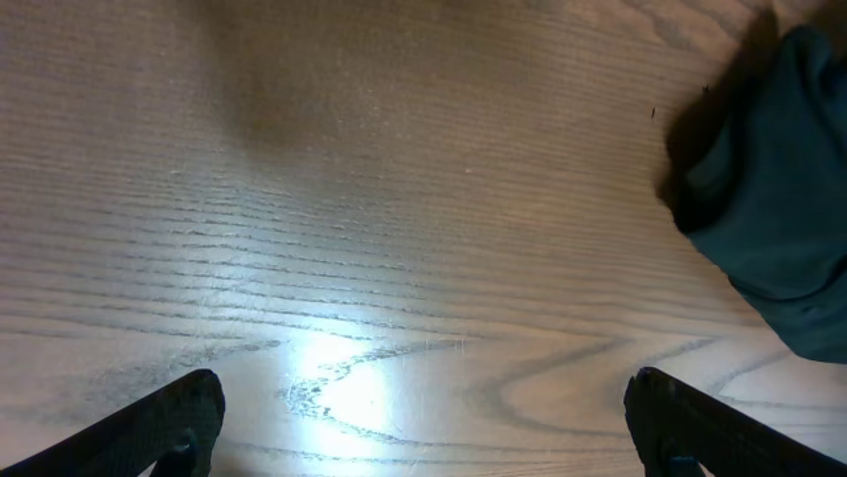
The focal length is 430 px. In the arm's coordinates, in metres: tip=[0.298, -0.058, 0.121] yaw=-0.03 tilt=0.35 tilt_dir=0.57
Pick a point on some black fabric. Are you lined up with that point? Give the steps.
Black fabric: pixel (760, 211)
Going straight down, the gripper lands at: (350, 240)
Error right in the image: about 0.223 m
Error up in the image: about 0.013 m
Image right, in the arm's axes = (cos(yaw), sin(yaw)) = (cos(-0.03), sin(-0.03)) = (1.000, -0.030)
Image up, in the arm's axes = (-sin(yaw), cos(yaw)) = (0.030, 1.000)
Move = error right * image right + error up * image up = 0.223 * (1.000, -0.030) + 0.013 * (0.030, 1.000) = (0.223, 0.006) m
New position = tip + move = (0.298, -0.058) + (0.223, 0.006) = (0.521, -0.052) m
Length of the move = sqrt(0.223^2 + 0.006^2) = 0.223 m
Lined up (within 0.02 m)? 0.223 >= 0.02, so no
